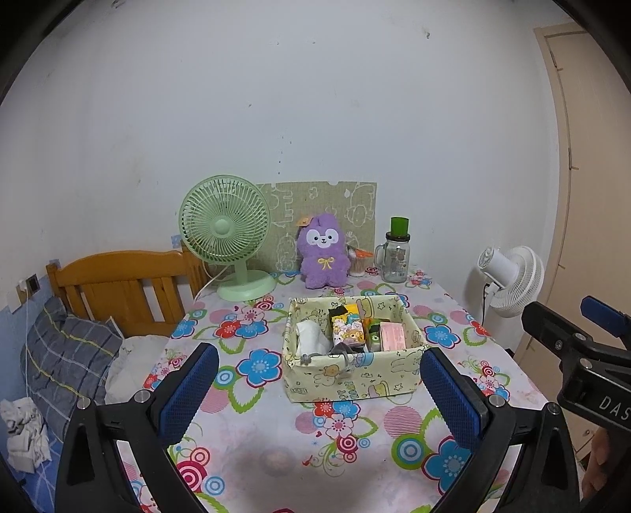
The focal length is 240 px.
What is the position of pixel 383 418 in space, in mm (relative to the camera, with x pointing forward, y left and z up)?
(292, -93, -203)

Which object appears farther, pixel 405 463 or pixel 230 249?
pixel 230 249

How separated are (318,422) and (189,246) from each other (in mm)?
467

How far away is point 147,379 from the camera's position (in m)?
0.337

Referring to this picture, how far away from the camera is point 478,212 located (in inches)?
30.67

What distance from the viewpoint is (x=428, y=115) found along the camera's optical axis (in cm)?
62.4

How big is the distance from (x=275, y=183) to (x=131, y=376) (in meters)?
0.671

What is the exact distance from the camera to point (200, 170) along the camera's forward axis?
63.6 centimetres

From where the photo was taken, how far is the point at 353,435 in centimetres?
27.2

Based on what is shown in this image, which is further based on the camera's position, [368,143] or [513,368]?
[368,143]

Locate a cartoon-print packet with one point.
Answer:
[347,326]

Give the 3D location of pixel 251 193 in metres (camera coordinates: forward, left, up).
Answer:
(0.493, 0.145, 0.179)

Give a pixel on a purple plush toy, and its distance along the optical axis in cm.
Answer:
(323, 253), 66.2 cm

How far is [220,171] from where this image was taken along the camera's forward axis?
648 mm

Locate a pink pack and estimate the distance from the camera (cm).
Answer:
(392, 336), 36.2 cm

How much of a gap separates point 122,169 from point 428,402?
105.5 centimetres

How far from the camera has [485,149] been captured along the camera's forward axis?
0.676 metres

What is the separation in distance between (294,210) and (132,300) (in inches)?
28.20

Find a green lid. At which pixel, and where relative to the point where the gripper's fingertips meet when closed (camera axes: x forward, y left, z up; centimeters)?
[400, 227], offset (50.8, -22.8, 16.9)

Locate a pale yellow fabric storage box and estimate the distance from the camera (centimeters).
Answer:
(351, 381), 30.4 centimeters

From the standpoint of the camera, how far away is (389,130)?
2.113 ft

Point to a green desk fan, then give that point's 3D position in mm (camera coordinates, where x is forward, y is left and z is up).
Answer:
(227, 233), at (499, 198, 92)

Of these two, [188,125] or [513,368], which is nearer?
[513,368]
